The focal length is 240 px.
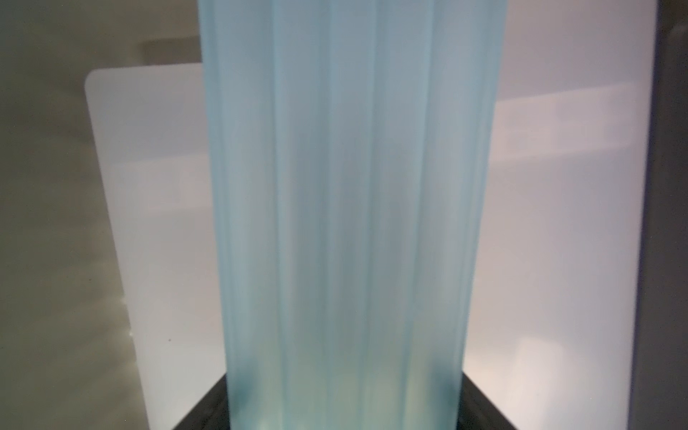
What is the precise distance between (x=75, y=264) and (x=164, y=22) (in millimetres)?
103

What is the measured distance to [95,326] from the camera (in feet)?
0.367

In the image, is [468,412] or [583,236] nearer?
[468,412]

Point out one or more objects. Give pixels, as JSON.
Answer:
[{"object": "light blue ribbed pencil case", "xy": [345, 186]}]

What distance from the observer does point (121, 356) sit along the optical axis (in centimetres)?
12.0

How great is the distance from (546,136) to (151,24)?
16.1 cm

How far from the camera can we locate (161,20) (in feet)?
0.312

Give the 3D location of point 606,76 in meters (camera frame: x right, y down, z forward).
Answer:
(0.098, -0.053, 0.090)

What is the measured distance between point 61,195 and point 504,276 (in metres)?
0.190

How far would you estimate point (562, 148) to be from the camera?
94 mm

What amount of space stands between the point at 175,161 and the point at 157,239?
31mm

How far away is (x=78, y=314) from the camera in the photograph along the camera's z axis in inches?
4.18

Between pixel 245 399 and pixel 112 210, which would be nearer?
pixel 245 399

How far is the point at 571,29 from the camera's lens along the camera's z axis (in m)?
0.089

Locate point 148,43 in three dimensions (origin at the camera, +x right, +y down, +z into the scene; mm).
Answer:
(-81, -72, 100)

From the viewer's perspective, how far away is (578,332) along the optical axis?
105mm

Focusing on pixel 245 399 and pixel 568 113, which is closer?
pixel 245 399

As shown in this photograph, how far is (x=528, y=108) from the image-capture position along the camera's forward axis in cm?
9.3
